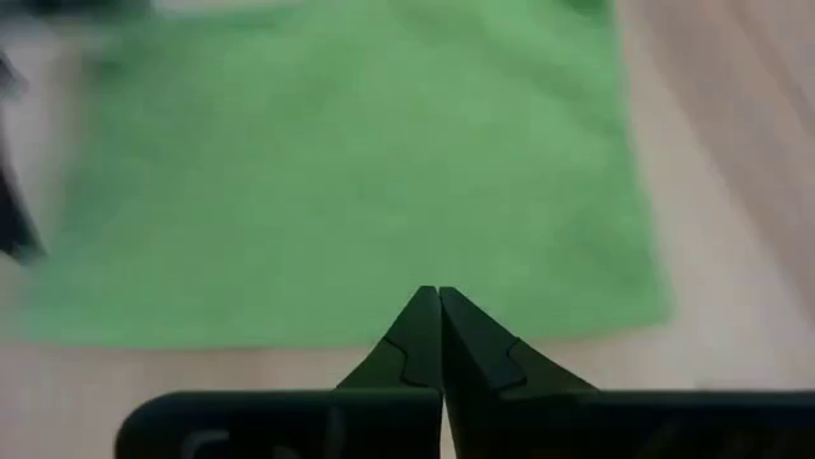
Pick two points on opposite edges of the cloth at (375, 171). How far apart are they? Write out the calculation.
True size: about 29.2 cm
Edge pixels: (69, 176), (636, 168)
Size in pixels = sqrt((636 - 69)^2 + (176 - 168)^2) = 567 px
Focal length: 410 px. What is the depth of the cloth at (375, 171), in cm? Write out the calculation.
Distance from the camera = focal length * true size / size in pixels = 410 * 29.2 / 567 = 21.1 cm
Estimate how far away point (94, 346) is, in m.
0.197
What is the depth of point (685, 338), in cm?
18.0
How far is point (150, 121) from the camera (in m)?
0.223
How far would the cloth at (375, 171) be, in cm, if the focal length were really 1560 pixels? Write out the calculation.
Distance from the camera = focal length * true size / size in pixels = 1560 * 29.2 / 567 = 80.3 cm
